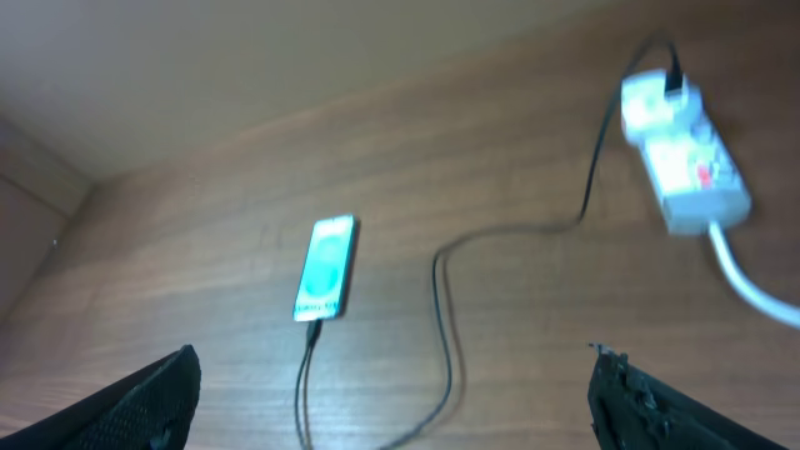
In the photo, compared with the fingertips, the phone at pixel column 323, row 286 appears higher.
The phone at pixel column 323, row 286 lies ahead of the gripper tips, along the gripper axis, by 0.366 metres.
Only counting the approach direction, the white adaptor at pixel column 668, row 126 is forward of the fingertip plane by 0.344 metres.
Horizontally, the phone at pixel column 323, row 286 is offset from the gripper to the left.
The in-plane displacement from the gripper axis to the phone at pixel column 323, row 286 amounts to 0.096 metres to the left and 0.217 metres down.
